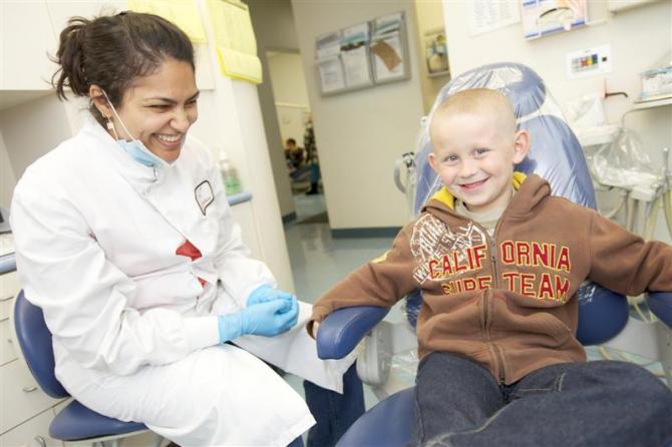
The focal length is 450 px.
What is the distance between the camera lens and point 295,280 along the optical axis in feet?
10.6

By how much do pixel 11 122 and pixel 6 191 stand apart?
28 cm

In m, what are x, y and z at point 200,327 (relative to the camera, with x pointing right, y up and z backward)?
(-0.29, -0.22, -0.96)

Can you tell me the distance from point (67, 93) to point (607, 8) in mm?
2119

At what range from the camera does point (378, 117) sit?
3730 millimetres

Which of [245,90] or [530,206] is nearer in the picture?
[530,206]

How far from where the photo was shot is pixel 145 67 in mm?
936

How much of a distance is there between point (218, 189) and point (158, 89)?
38cm

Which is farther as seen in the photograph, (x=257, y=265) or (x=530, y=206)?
(x=257, y=265)

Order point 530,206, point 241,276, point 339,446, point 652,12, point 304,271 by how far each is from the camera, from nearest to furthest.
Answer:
point 339,446, point 530,206, point 241,276, point 652,12, point 304,271

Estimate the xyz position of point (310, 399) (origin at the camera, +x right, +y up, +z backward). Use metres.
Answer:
(-0.07, -0.46, -1.18)

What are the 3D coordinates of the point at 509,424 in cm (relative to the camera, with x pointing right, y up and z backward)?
(24, -28, -61)

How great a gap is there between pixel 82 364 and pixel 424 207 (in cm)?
82

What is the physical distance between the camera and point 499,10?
202 cm

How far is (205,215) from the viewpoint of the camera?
1147 mm

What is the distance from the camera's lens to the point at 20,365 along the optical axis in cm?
122

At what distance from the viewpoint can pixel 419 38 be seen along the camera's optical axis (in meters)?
3.59

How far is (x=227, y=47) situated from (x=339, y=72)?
1834 millimetres

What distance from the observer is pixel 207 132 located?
207cm

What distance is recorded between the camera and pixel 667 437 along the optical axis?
0.61m

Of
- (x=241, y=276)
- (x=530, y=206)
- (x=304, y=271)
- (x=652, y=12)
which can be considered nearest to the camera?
(x=530, y=206)

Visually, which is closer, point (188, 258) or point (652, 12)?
point (188, 258)

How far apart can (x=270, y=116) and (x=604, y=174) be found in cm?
429
